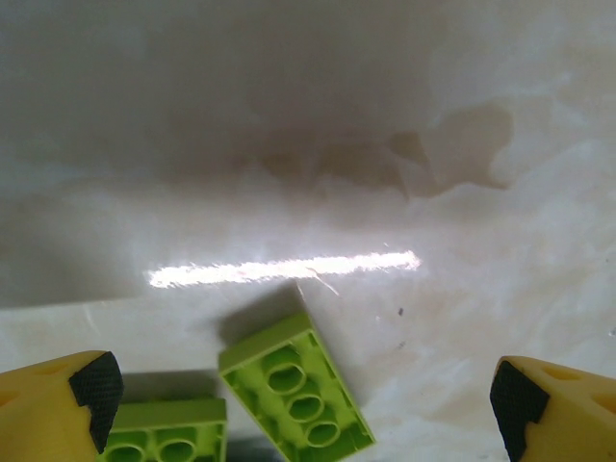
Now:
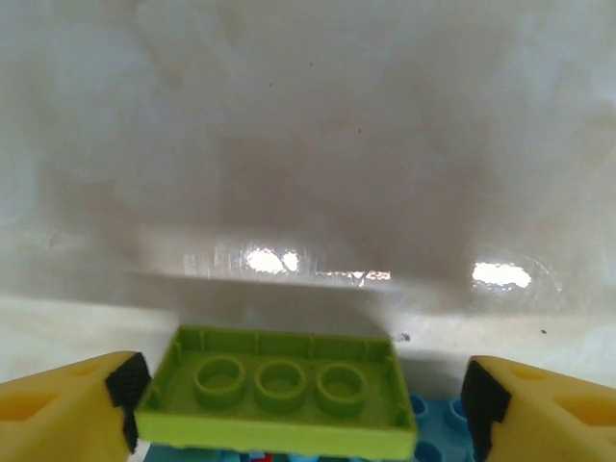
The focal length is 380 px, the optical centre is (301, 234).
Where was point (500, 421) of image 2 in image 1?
on the gripper
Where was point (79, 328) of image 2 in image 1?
out of view
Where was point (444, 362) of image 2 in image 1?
[250, 439]
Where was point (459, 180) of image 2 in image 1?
[218, 322]
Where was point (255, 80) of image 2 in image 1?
[28, 282]
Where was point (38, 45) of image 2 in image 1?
out of view
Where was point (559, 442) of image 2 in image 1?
on the gripper
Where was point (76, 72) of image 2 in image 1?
out of view
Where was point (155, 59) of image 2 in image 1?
out of view
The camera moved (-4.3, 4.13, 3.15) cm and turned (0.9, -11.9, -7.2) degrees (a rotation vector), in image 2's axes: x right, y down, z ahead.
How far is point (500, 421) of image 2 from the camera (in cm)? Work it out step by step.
In image 1: it moves with the camera, so can't triangulate
Estimated depth ≈ 7.7 cm
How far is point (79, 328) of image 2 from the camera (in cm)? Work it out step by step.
In image 1: out of view, so can't triangulate
Estimated depth ≈ 11.4 cm
